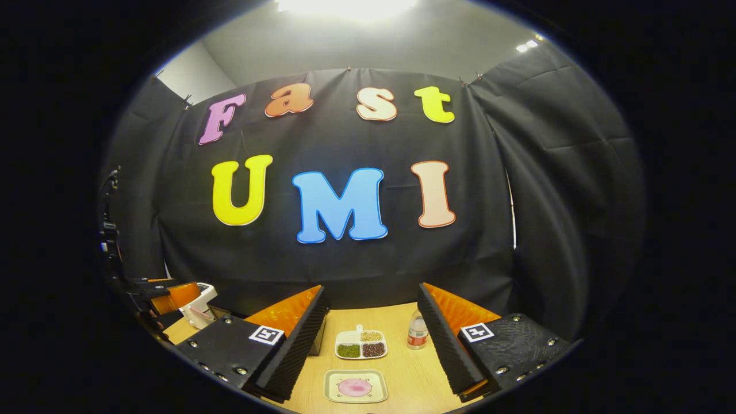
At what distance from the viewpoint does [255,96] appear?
598mm

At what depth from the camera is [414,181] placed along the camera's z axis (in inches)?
27.77

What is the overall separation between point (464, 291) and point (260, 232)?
0.964 metres

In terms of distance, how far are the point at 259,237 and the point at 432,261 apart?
2.337ft

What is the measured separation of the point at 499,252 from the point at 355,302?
2.390 feet

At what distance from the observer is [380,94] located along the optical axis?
689 mm

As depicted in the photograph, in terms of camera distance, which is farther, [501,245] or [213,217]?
[501,245]

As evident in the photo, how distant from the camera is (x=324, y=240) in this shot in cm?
66.4

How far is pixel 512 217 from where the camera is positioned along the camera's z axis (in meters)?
0.699

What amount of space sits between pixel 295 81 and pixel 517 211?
130.2 cm

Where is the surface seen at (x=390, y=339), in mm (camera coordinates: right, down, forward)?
(67, 473, 459)

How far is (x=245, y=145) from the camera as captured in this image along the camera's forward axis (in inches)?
23.74

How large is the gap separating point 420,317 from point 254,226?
0.672 m

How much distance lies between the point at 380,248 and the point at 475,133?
2.501 ft

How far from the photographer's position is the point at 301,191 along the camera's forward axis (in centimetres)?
64.6

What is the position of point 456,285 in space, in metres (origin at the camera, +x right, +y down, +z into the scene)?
(0.410, 0.396, 0.735)

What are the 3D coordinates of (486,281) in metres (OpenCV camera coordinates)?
(0.585, 0.397, 0.723)

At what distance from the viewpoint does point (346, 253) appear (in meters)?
0.677

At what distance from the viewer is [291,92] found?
24.71 inches
